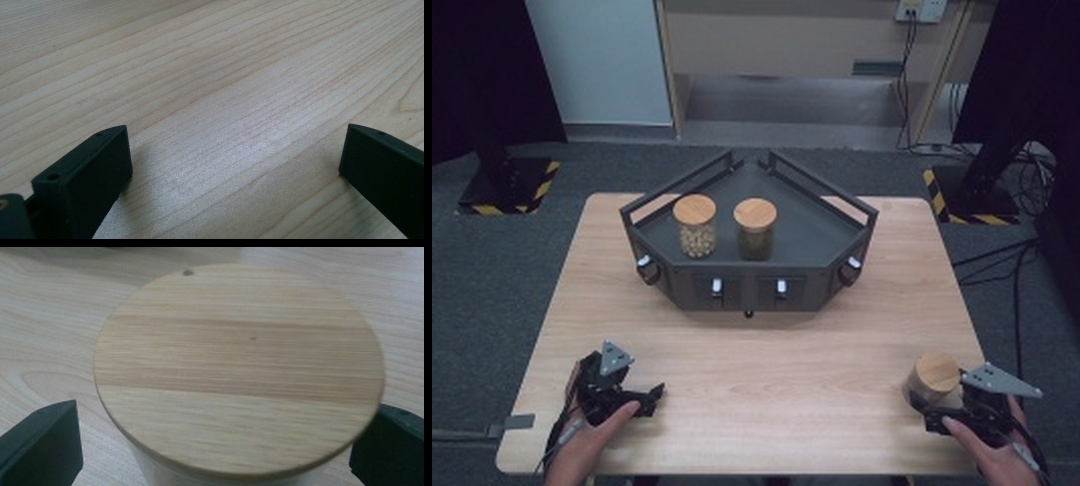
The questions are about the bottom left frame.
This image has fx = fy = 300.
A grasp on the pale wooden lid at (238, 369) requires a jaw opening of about 0.062 m.
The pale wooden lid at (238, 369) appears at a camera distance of 0.064 m.
